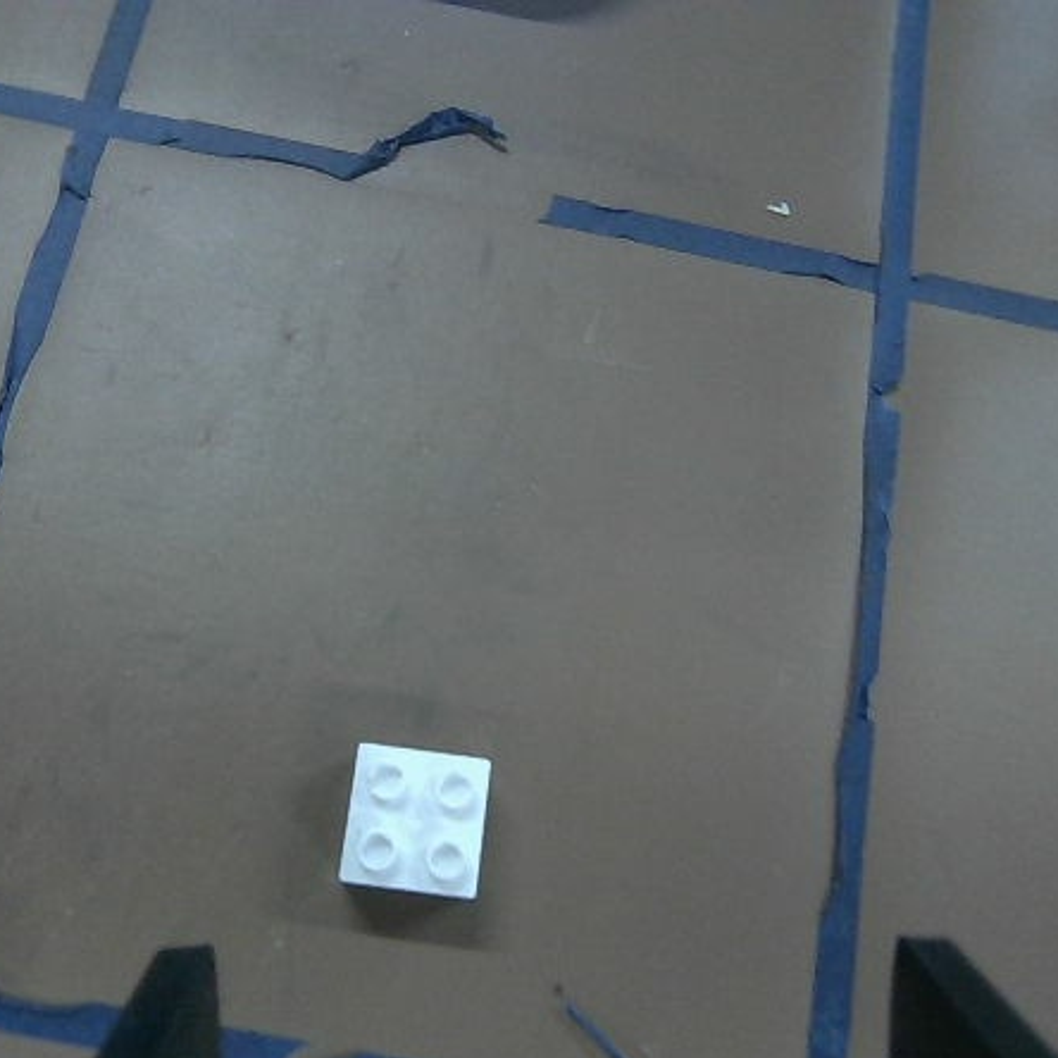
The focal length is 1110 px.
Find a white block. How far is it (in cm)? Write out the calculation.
Location: (418, 799)
Opposite edges: (407, 889), (425, 752)
Size in pixels = √((425 - 407)² + (889 - 752)²) = 138 px
Actual size ≈ 3.1 cm
Distance = focal length · actual size / size in pixels = 1110 · 3.1 / 138 = 24.9 cm
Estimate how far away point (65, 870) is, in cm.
26.7
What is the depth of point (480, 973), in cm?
26.6
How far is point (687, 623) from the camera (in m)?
0.294
